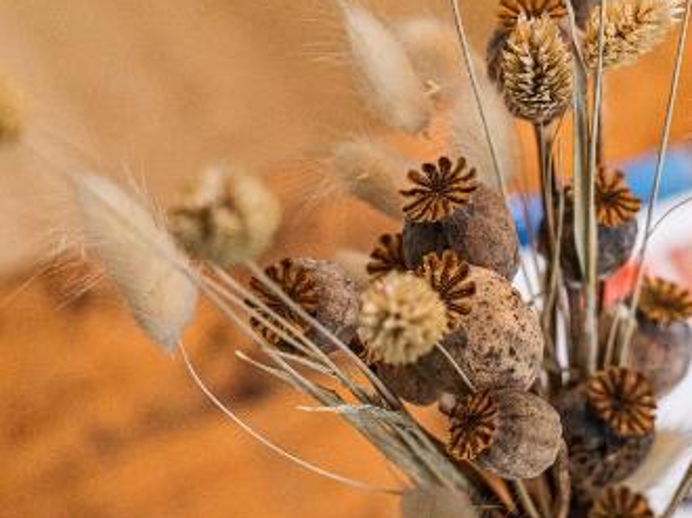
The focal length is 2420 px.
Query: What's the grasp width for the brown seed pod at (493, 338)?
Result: Roughly 27 mm.
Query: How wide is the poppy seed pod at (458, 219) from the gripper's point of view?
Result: Roughly 26 mm.
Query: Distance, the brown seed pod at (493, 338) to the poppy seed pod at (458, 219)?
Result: Roughly 34 mm.
